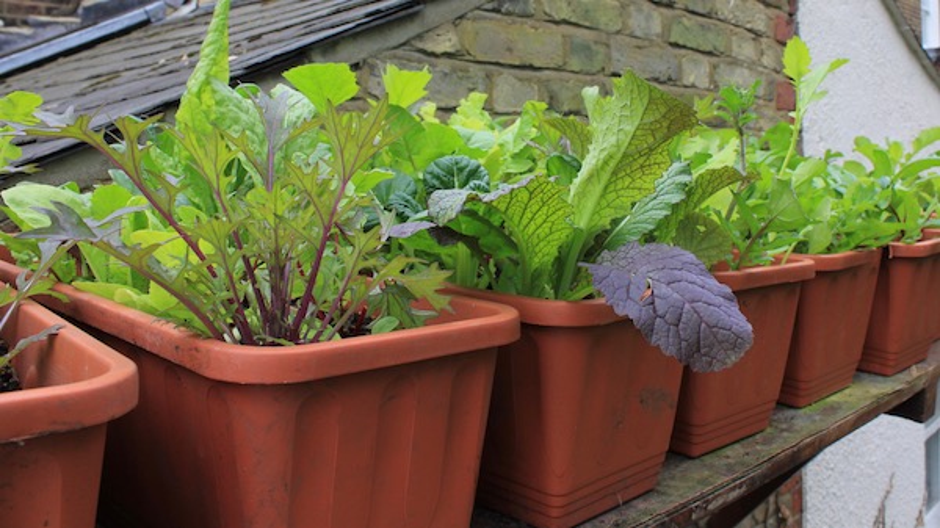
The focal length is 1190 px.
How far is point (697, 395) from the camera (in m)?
1.311
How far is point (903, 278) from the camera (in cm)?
178.5
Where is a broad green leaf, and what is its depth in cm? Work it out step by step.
Location: (624, 149)
Edges: (585, 231), (655, 88)
Apparent size = √((655 − 585)² + (231 − 88)²) = 159 px
Physical size ≈ 14.3 cm
Distance from the camera = focal length × physical size / apparent size = 1190 × 14.3 / 159 = 107.0 cm
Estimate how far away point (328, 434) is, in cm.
92.3
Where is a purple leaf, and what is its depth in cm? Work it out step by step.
Location: (674, 304)
Edges: (602, 253), (743, 353)
Apparent size = √((743 − 602)² + (353 − 253)²) = 173 px
Physical size ≈ 14.5 cm
Distance from the camera = focal length × physical size / apparent size = 1190 × 14.5 / 173 = 99.7 cm
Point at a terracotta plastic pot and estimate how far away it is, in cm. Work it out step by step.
Location: (749, 375)
Edges: (699, 455), (795, 257)
Apparent size = √((795 − 699)² + (455 − 257)²) = 220 px
Physical size ≈ 25.4 cm
Distance from the camera = focal length × physical size / apparent size = 1190 × 25.4 / 220 = 137.4 cm
